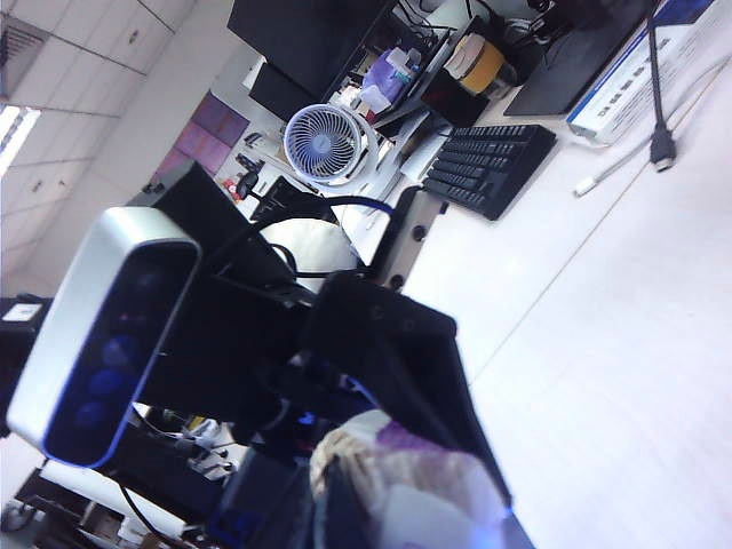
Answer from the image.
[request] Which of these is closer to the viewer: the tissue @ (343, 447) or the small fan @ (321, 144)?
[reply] The tissue
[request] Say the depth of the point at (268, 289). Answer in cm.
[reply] 24.3 centimeters
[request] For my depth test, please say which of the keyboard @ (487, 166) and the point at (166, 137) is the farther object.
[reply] The point at (166, 137)
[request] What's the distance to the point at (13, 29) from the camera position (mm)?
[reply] 3669 millimeters
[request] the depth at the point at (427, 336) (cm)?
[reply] 19.2 centimeters
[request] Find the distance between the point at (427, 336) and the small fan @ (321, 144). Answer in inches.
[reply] 48.5 inches
